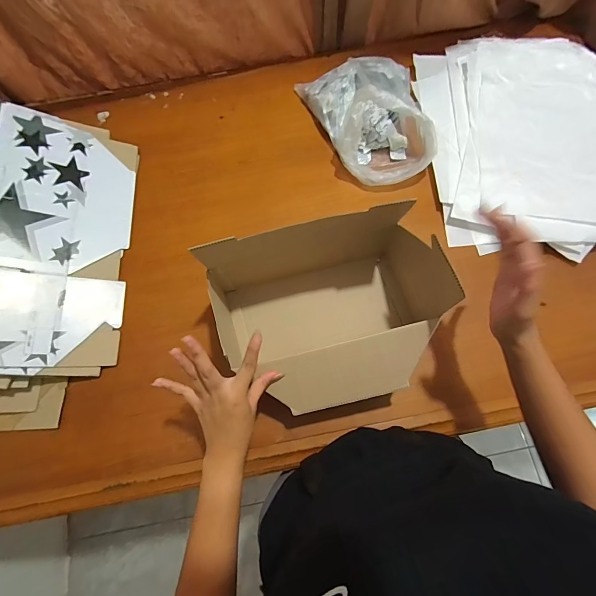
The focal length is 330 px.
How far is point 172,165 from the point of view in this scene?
2.046 feet

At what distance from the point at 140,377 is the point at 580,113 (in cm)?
85.3

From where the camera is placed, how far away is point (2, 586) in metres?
0.85

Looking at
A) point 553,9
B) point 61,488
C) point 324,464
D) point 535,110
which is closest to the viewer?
point 324,464

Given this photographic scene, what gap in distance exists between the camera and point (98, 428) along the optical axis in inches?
19.48

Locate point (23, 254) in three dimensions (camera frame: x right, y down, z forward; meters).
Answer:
(-0.419, -0.066, 0.503)

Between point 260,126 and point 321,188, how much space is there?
0.609ft

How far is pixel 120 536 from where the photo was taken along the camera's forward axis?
3.714 ft

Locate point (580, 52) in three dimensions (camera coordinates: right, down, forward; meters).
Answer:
(0.525, -0.456, 0.611)

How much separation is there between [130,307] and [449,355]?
0.52 meters

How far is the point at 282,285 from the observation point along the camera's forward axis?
567 millimetres

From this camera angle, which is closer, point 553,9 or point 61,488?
point 61,488

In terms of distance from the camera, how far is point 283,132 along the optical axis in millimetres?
642

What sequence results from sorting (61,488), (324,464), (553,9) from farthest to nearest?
1. (553,9)
2. (61,488)
3. (324,464)

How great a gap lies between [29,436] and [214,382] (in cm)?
36.8

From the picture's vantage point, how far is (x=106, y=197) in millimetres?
581

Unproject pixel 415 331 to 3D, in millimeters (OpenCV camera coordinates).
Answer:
(150, 43, 422)

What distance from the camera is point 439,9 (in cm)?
62.2

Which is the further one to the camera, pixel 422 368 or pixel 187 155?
pixel 187 155

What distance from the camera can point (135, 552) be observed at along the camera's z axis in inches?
42.35

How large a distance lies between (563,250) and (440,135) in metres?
0.29

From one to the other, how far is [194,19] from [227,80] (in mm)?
131

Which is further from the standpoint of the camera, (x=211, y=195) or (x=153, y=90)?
(x=153, y=90)
